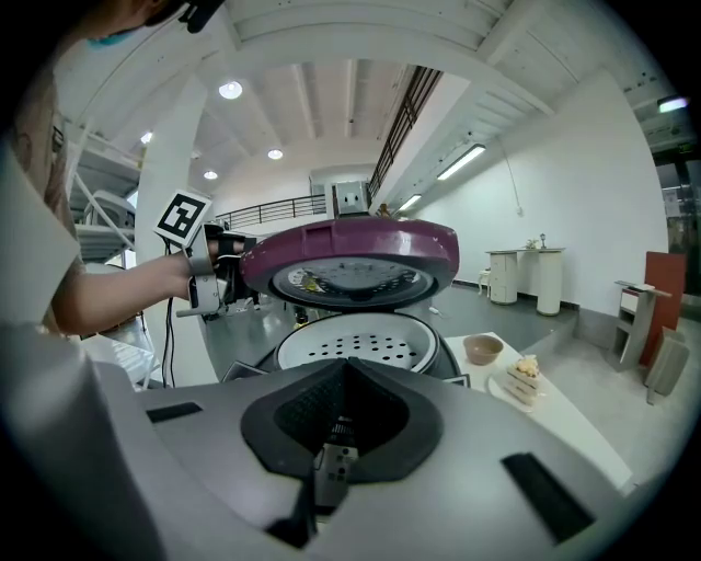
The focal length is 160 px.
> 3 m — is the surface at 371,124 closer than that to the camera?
no
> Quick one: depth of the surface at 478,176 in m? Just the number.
2.30
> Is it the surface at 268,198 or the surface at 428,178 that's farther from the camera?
surface at 268,198
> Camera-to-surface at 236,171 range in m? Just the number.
5.87
